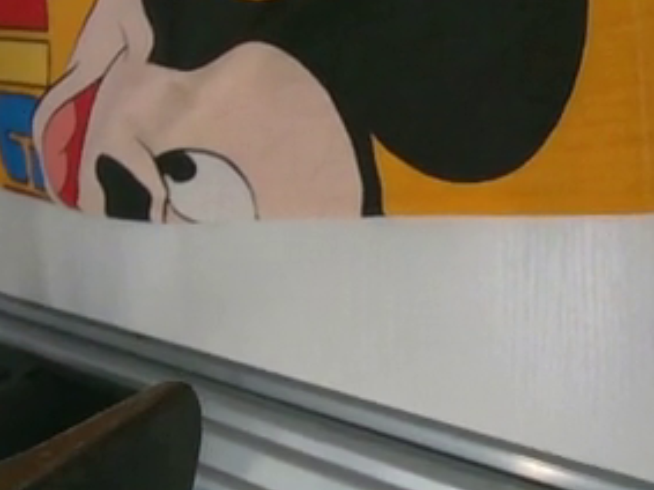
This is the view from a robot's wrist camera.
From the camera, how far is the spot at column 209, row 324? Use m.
Its depth is about 0.50 m.
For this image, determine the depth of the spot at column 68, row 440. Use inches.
Estimated at 5 in.
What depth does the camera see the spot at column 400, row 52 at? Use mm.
369 mm.
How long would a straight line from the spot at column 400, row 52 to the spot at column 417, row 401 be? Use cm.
15 cm
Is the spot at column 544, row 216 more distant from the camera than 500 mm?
No
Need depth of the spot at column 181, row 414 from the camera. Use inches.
Maybe 6 in.
